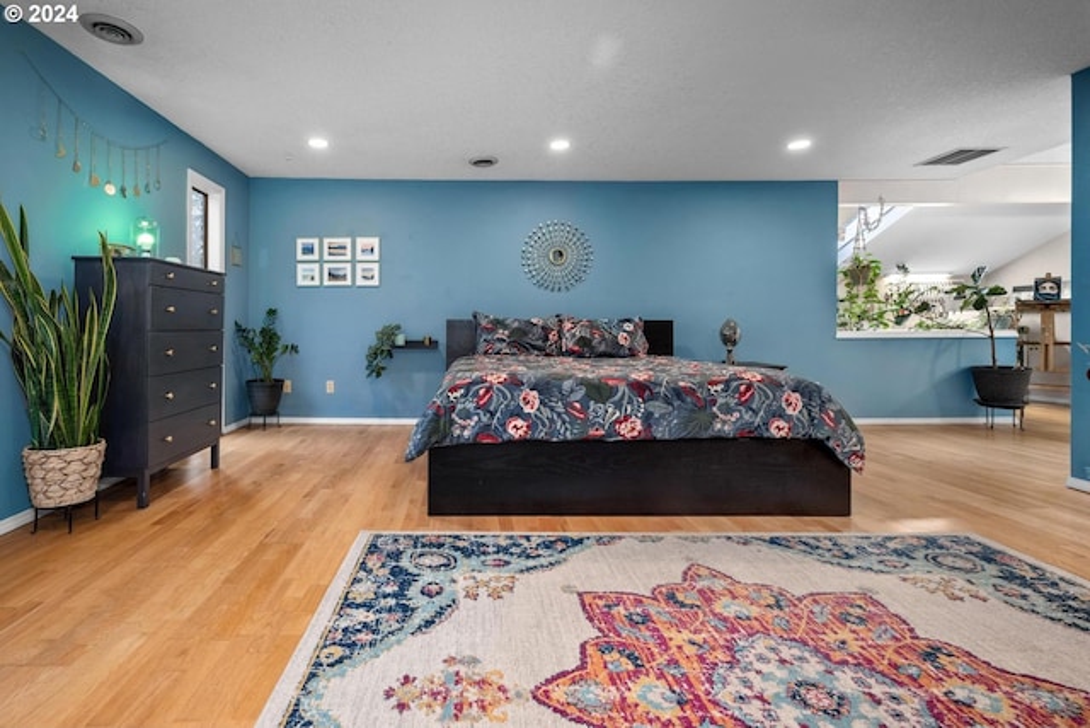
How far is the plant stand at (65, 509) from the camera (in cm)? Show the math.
Edges: (31, 526), (99, 507)
True size ≈ 30.6 cm
Size in pixels = √((99 - 31)² + (526 - 507)²) = 71 px
Focal length ≈ 560 px
Depth = focal length × true size / size in pixels = 560 × 30.6 / 71 = 241.4 cm
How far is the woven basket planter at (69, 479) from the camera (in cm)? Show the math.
Edges: (22, 459), (104, 459)
True size ≈ 34.7 cm
Size in pixels = 104 - 22 = 82 px
Depth = focal length × true size / size in pixels = 560 × 34.7 / 82 = 237.0 cm
